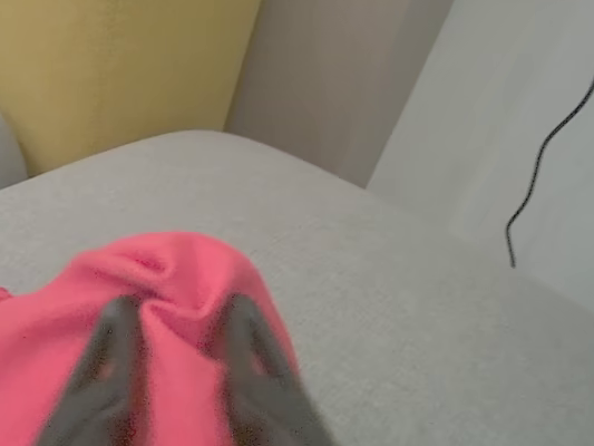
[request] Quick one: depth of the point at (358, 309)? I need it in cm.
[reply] 38.4
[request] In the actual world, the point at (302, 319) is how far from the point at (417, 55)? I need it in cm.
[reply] 51.7
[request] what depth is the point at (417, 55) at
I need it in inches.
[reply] 30.0
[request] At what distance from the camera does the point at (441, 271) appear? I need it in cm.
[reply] 47.7
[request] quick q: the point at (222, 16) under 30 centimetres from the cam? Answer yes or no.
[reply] No.
